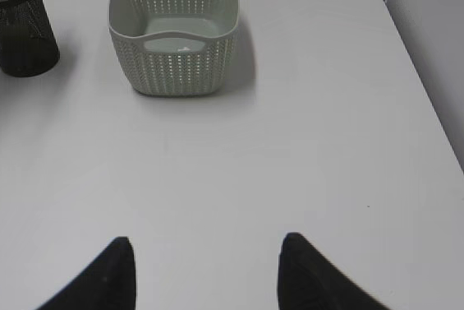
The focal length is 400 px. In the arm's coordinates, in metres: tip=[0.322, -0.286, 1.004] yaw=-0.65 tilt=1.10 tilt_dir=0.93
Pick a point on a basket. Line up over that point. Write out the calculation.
Basket: at (154, 36)
Spot straight below the gripper: below the image
Gap right in the image ~ -0.052 m
Gap up in the image ~ 0.331 m
Image right, in the arm's axes = (cos(yaw), sin(yaw)) = (cos(-0.65), sin(-0.65)) = (0.796, -0.605)
Image up, in the arm's axes = (-sin(yaw), cos(yaw)) = (0.605, 0.796)
Move = gap right * image right + gap up * image up = -0.052 * (0.796, -0.605) + 0.331 * (0.605, 0.796) = (0.159, 0.295) m
New position = tip + move = (0.322, -0.286) + (0.159, 0.295) = (0.481, 0.009) m
Distance to move = sqrt(0.159**2 + 0.295**2) = 0.335 m
Lined up to begin with (within 0.02 m)? 0.335 >= 0.02, so no
